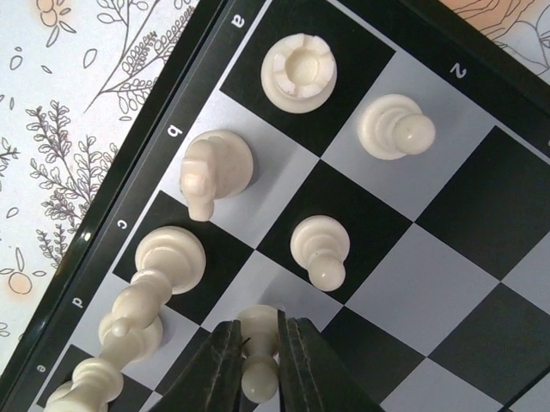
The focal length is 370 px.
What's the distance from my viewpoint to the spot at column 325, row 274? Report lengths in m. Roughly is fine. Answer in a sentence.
The z-distance from the camera to the spot at column 325, row 274 is 0.08 meters.
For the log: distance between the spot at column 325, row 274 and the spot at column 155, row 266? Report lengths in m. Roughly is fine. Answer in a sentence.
The distance separating the spot at column 325, row 274 and the spot at column 155, row 266 is roughly 0.04 meters.
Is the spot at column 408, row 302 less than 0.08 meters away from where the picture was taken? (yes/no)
No
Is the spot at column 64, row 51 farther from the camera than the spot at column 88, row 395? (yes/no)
Yes
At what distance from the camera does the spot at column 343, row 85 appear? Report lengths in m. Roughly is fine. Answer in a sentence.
The range from the camera to the spot at column 343, row 85 is 0.09 meters.
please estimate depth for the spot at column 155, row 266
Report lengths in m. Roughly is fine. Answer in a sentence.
Seen from the camera, the spot at column 155, row 266 lies at a depth of 0.09 meters.
